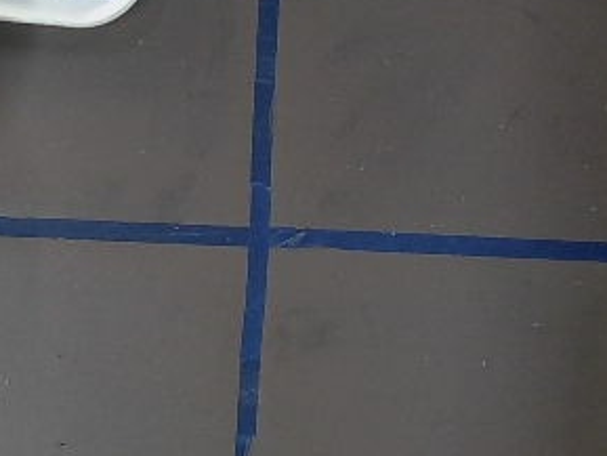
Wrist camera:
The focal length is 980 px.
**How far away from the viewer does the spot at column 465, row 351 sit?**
approx. 506 millimetres

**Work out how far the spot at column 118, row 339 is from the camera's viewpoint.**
approx. 481 millimetres

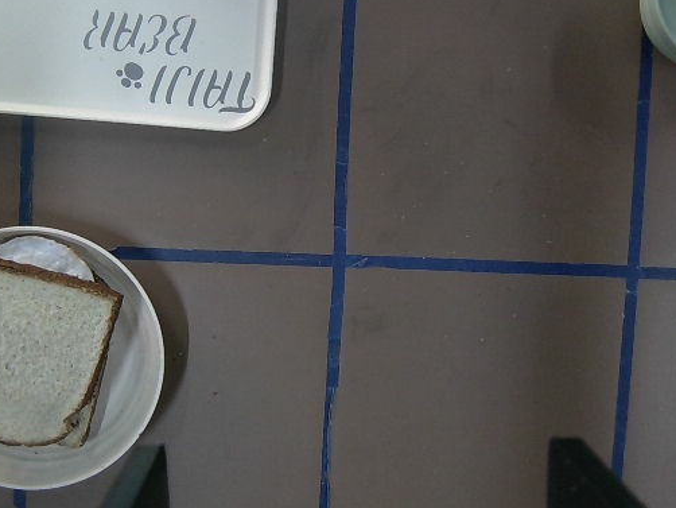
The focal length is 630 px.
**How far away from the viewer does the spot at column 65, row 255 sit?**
approx. 457 millimetres

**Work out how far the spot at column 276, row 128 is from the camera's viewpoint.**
approx. 482 millimetres

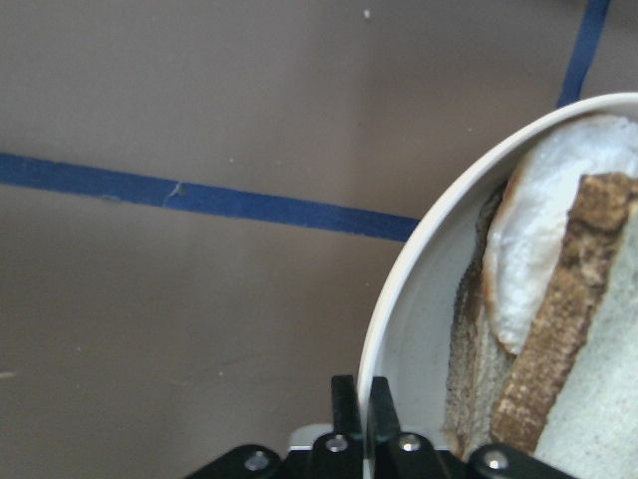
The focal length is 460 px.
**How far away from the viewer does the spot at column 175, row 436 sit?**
approx. 185 millimetres

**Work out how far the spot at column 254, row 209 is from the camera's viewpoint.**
approx. 167 millimetres

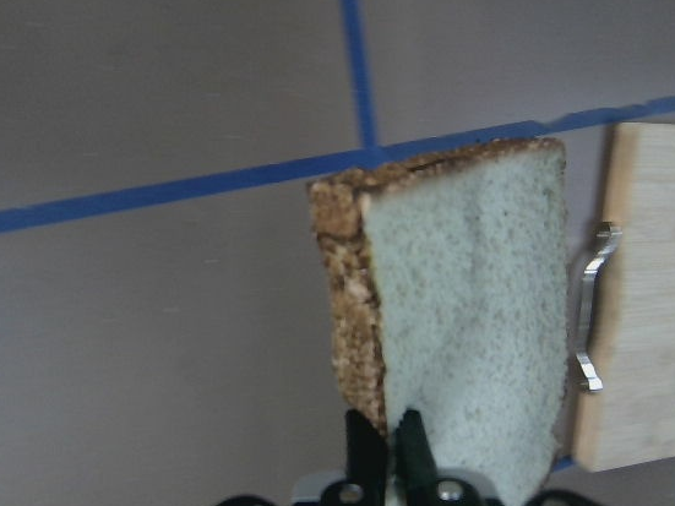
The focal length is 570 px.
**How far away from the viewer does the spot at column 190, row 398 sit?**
approx. 312 millimetres

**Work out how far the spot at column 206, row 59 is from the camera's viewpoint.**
approx. 268 millimetres

